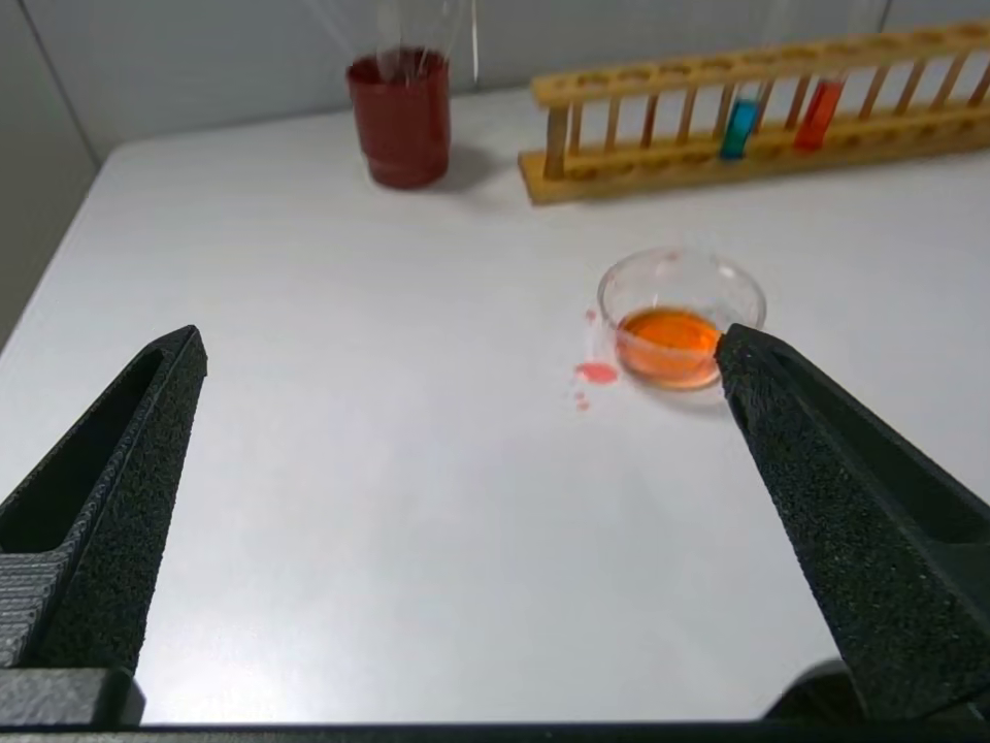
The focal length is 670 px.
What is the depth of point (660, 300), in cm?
41.3
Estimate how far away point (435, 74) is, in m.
0.49
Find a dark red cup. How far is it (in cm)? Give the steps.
Location: (402, 106)
Opposite edges: (396, 66), (421, 185)
Span in the image = √((421 − 396)² + (185 − 66)²) = 122 px
Physical span ≈ 9.9 cm
Depth = focal length × physical span ÷ span in the image = 670 × 9.9 ÷ 122 = 54.4 cm
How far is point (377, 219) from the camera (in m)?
0.52
